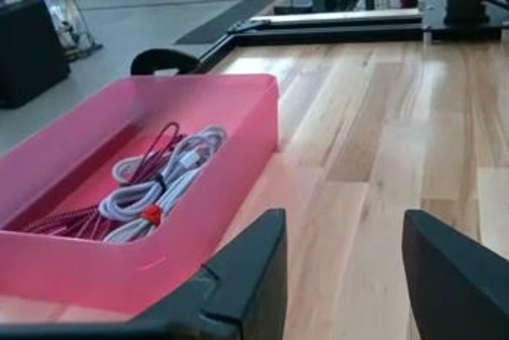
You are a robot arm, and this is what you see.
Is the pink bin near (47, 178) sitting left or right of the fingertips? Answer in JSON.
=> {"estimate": "left"}
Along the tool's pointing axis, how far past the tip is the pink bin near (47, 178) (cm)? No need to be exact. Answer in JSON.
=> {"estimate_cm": 29}
